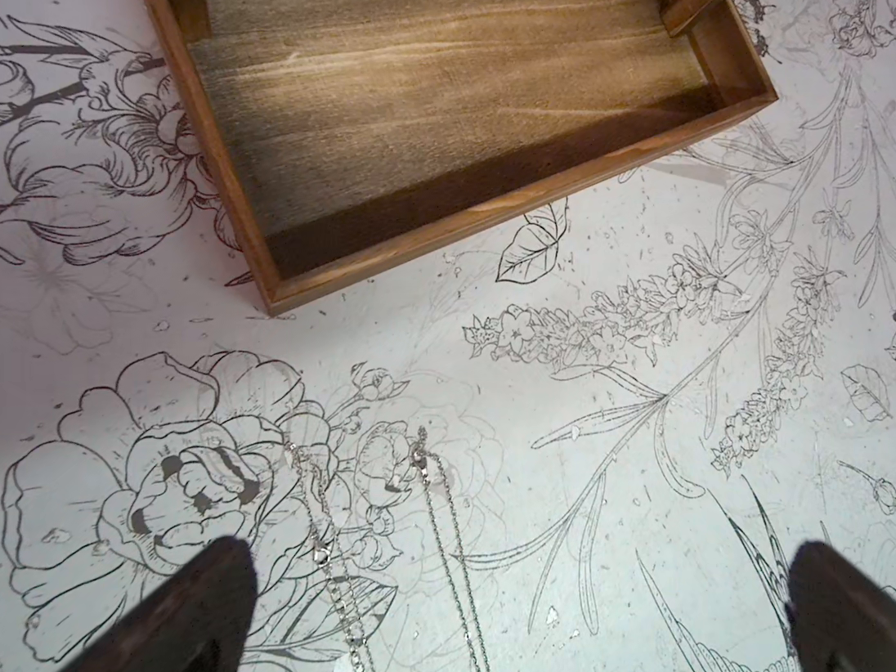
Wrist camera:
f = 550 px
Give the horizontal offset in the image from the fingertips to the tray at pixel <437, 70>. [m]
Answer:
Around 0.044m left.
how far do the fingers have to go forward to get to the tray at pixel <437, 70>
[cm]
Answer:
I'd say 23.1cm.
